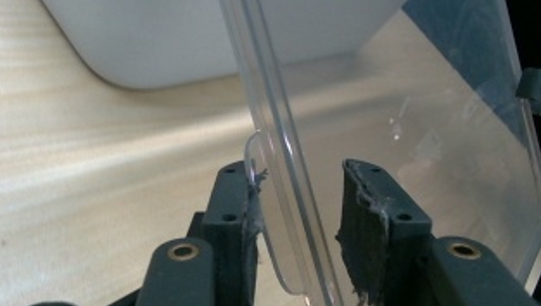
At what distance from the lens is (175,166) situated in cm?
19.9

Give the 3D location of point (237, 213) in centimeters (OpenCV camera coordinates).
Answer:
(-0.7, 1.3, 7.7)

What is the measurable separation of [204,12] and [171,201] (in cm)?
9.4

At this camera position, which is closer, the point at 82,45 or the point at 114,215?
the point at 114,215

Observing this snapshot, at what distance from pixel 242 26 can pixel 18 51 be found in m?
0.16

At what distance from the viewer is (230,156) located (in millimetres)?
225

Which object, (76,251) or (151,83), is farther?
(151,83)

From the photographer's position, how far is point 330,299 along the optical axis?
0.295ft

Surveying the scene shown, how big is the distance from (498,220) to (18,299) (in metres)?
0.26

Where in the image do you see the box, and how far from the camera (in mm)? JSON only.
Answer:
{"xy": [165, 35], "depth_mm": 186}

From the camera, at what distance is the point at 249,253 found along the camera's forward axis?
0.08m

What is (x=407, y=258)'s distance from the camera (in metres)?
0.07

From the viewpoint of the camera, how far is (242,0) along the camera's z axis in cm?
9.1

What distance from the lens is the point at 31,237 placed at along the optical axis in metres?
0.14

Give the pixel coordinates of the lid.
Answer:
(424, 113)

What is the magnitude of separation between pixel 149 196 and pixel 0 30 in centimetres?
11.5

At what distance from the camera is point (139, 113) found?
0.21 m

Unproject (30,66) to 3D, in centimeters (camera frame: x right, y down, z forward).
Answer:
(-12.0, -4.3, 18.7)

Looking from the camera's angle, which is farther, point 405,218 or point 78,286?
point 78,286
